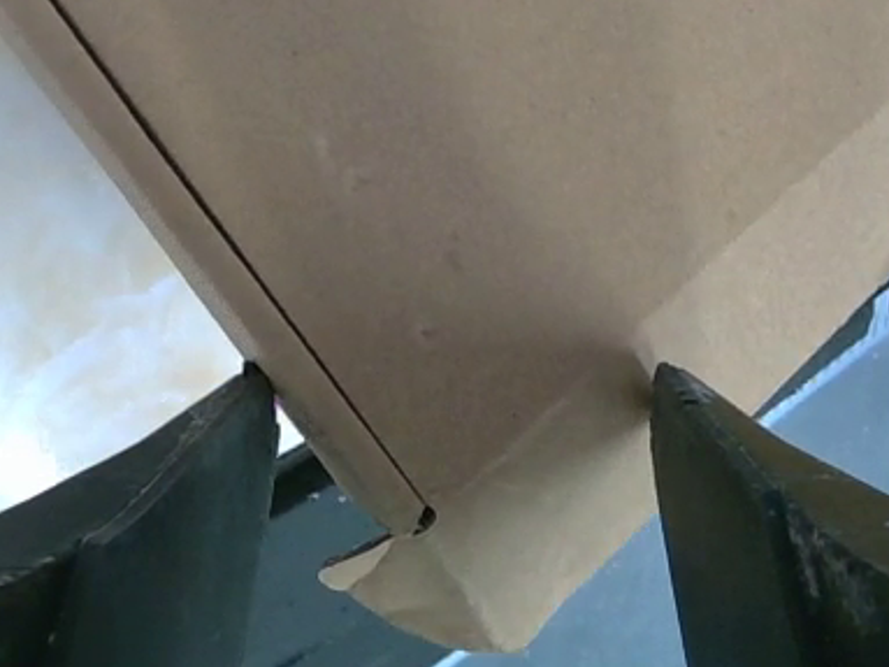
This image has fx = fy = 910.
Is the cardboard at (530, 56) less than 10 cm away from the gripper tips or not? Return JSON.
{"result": true}
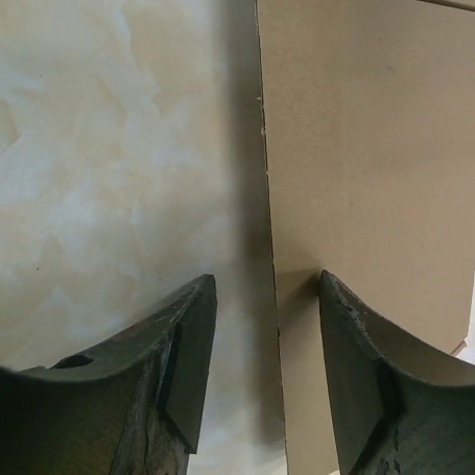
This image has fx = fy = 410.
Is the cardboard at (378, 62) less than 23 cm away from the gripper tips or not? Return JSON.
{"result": true}
